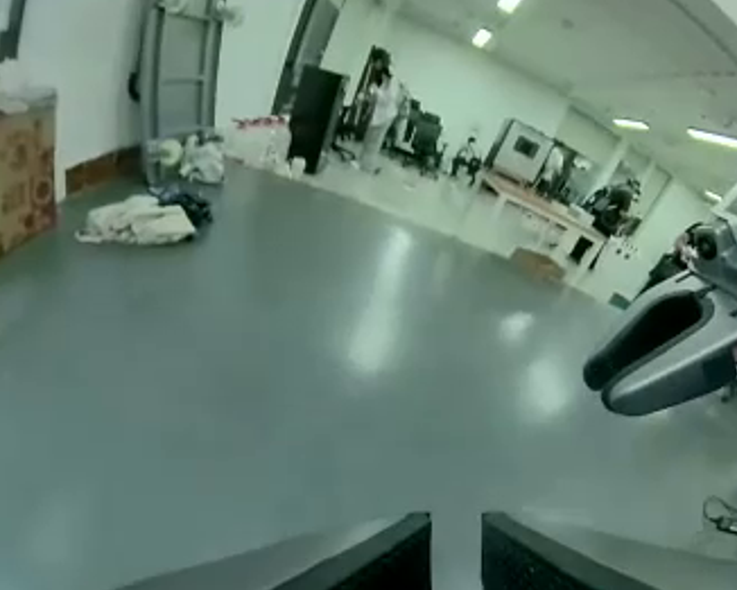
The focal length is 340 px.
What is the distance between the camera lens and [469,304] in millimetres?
1612

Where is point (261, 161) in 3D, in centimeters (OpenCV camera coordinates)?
(-83.8, -102.0, 264.9)

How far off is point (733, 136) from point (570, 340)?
4.416m

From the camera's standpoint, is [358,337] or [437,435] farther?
[358,337]

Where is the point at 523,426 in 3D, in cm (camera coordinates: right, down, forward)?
(47.7, 41.0, 93.9)

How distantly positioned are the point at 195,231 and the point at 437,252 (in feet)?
4.433

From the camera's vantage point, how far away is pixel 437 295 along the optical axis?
1591mm

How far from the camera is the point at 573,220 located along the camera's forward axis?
2.407 meters

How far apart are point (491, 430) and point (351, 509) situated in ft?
1.602

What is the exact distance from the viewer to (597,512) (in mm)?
679

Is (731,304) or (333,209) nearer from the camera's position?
(731,304)

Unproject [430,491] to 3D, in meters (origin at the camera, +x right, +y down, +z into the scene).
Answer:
(0.126, 0.448, 0.689)

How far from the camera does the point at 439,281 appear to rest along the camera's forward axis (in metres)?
1.749

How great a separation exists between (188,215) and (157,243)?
0.630ft

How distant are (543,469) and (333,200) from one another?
2126mm

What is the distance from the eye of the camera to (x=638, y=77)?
152.14 inches

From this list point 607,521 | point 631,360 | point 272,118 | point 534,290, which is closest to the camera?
point 631,360

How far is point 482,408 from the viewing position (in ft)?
3.195

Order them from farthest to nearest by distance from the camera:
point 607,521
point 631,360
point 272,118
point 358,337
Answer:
point 272,118
point 358,337
point 607,521
point 631,360

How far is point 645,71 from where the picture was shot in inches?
138.96

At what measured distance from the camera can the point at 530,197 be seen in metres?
2.594

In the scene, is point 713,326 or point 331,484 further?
point 331,484

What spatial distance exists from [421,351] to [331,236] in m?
0.921
